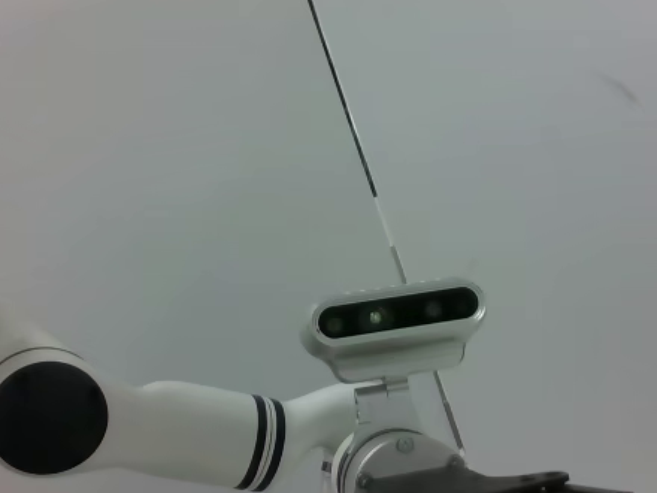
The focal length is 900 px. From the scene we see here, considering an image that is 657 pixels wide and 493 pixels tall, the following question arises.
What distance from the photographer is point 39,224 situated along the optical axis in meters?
0.765

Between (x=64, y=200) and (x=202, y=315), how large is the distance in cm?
14.9

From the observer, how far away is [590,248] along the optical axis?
75.6cm

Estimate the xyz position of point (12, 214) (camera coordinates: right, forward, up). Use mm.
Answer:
(-263, 766, 26)

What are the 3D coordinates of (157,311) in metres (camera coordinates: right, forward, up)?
(-0.143, 0.760, -0.055)

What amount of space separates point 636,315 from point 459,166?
19.4 cm

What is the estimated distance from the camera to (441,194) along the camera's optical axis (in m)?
0.761

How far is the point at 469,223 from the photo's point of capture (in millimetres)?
759

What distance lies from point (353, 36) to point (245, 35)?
0.090 meters

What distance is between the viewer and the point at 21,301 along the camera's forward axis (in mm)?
763

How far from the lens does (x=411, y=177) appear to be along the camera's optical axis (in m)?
0.762

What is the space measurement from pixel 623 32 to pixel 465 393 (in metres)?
0.329

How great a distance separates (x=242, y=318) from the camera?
2.490 feet

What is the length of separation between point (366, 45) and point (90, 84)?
23.3 cm

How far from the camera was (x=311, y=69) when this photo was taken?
0.764 metres

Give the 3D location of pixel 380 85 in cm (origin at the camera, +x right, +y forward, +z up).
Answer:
(4.3, 76.5, 13.5)

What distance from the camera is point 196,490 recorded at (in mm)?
755

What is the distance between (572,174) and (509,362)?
0.166 meters
